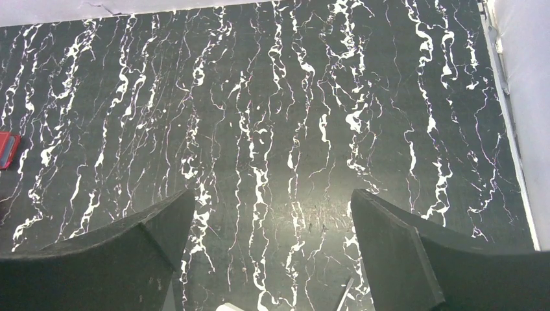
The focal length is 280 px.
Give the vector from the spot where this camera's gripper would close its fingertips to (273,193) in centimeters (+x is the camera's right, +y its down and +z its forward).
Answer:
(-0.2, 3.9, 31.9)

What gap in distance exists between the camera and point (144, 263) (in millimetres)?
93

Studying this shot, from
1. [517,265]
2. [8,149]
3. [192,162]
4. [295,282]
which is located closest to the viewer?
[517,265]

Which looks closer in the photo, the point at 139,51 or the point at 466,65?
the point at 466,65

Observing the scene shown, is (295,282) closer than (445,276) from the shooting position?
No

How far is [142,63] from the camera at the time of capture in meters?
0.598

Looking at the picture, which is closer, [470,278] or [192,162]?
[470,278]

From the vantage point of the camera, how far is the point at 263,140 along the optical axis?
0.500 meters

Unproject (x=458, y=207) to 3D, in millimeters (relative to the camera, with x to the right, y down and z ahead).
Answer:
(275, 74, 419)

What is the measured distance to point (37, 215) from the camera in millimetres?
522

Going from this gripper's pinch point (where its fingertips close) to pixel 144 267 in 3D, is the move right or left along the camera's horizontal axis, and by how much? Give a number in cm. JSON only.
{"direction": "left", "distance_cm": 4.2}

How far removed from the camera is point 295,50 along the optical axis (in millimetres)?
550

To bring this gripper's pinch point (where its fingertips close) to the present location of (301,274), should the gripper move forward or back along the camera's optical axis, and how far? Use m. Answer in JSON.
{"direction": "forward", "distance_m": 0.274}

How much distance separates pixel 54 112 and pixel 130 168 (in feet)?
0.799

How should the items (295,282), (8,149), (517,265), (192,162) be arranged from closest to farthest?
1. (517,265)
2. (295,282)
3. (192,162)
4. (8,149)

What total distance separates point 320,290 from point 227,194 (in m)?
0.210

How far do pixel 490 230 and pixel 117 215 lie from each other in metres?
0.603

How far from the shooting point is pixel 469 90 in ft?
1.551

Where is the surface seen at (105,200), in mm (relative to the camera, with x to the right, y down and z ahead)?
(-311, 77, 511)

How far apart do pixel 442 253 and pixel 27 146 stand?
753 millimetres

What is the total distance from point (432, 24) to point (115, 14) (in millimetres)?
689

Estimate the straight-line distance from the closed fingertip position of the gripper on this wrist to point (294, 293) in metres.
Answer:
0.325

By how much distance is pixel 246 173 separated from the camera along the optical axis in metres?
0.486

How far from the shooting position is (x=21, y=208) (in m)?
0.532

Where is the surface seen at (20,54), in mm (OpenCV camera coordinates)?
(-607, -247, 663)

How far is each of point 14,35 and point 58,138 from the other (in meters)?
0.345

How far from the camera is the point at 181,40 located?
602mm
